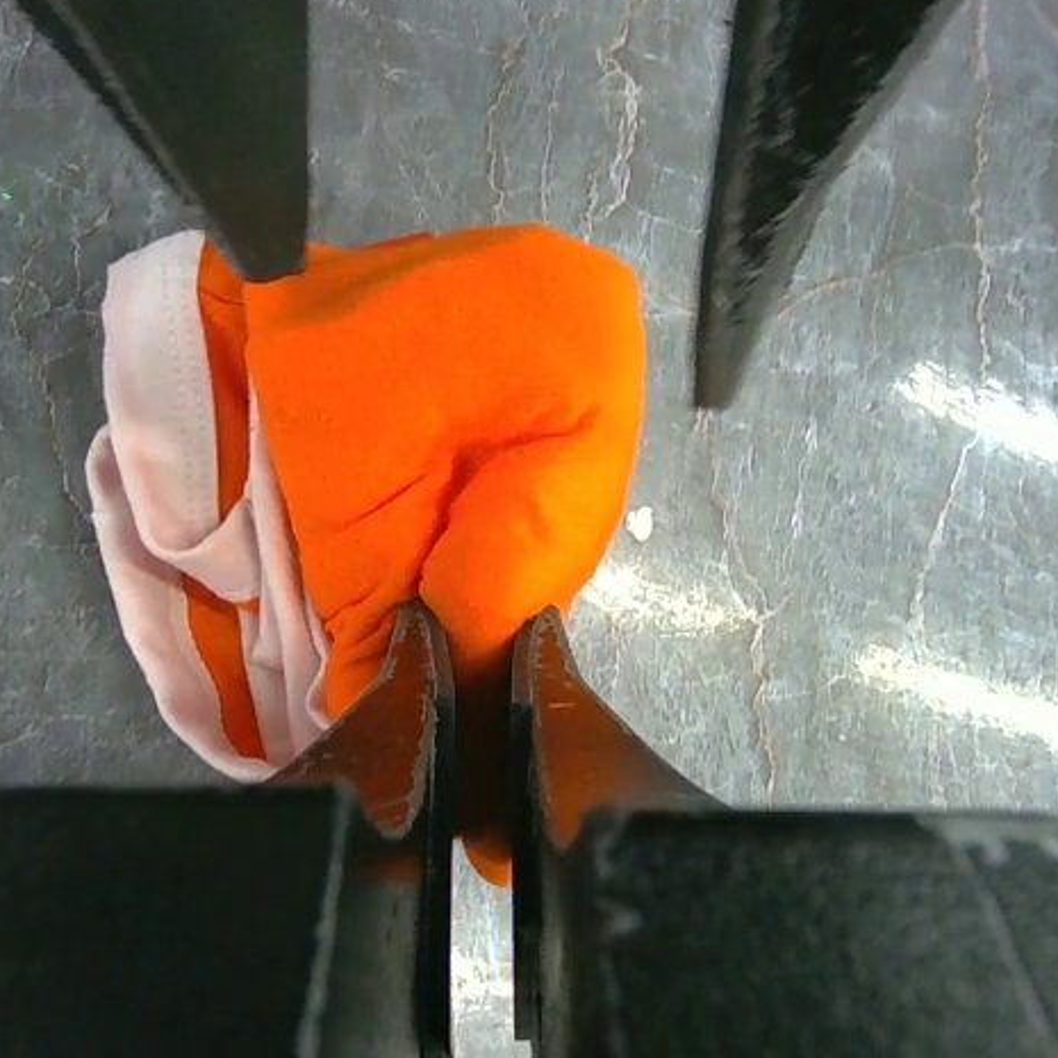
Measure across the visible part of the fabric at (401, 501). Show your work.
True size: about 9.2 cm
Edges: (97, 510), (627, 496)
Size in pixels = sqrt((627 - 97)^2 + (510 - 496)^2) = 530 px
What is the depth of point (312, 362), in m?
0.139
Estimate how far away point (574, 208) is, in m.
0.203
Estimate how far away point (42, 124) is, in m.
0.170
